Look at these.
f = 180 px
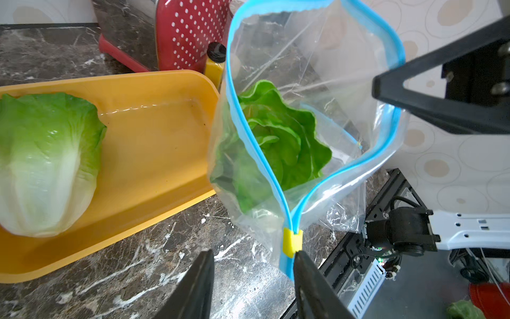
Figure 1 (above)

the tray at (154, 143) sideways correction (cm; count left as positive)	+19.8
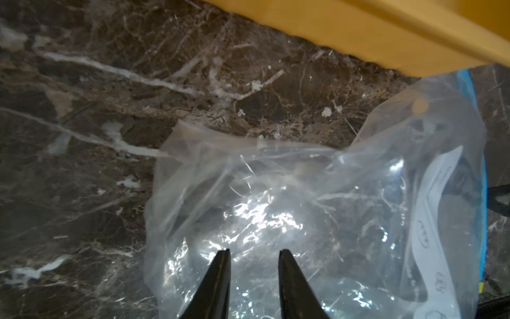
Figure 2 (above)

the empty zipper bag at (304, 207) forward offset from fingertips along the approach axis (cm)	5.8
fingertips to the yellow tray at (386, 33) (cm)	13.6
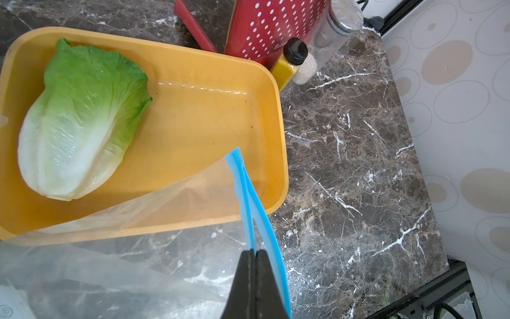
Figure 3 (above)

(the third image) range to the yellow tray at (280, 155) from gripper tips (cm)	21.9
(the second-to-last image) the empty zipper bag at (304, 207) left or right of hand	right
